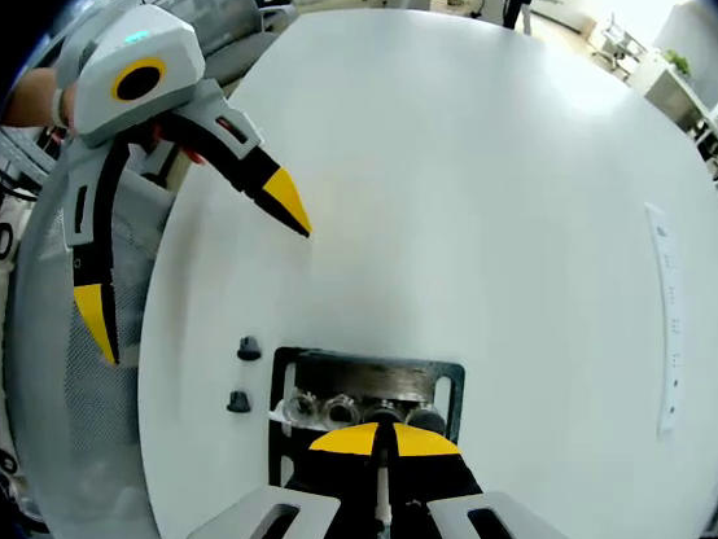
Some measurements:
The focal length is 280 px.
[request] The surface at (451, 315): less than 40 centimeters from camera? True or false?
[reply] True.
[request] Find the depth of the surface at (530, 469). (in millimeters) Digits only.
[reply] 139
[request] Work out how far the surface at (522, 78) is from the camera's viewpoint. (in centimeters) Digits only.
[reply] 27.3
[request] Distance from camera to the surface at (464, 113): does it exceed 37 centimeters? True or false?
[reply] False.
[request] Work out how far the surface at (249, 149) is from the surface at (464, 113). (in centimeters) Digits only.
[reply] 22.3
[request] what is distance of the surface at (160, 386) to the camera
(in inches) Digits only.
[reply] 7.4
